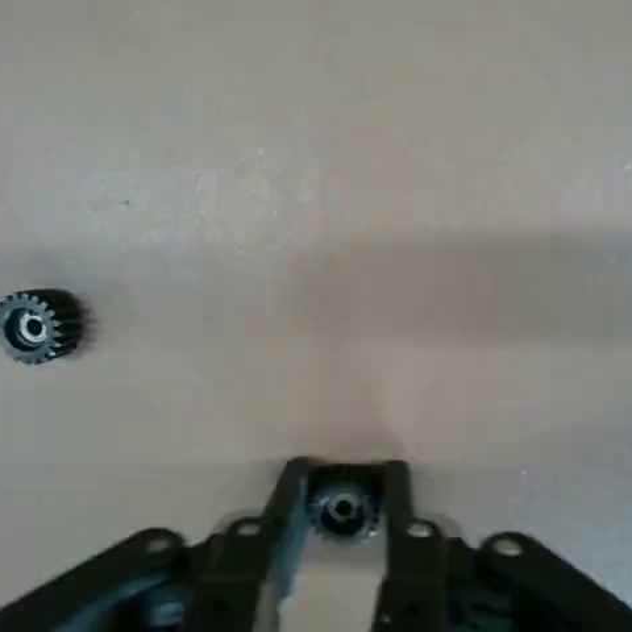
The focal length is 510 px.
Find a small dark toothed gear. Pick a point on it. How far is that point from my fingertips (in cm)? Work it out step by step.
Where the fingertips would meet: pixel (346, 489), depth ≈ 15.6 cm
Small dark toothed gear: pixel (36, 323), depth ≈ 15.1 cm
Forward = object depth - fingertip depth = 15.1 - 15.6 = -0.5 cm
Right of the fingertips ≈ -9.2 cm
Down from the fingertips ≈ -5.1 cm
Total distance = √(forward² + right² + down²) = √((-0.5)² + (-9.2)² + (-5.1)²) = 10.5 cm
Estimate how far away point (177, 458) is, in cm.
16.1
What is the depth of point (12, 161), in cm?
14.9
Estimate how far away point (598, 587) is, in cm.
9.0
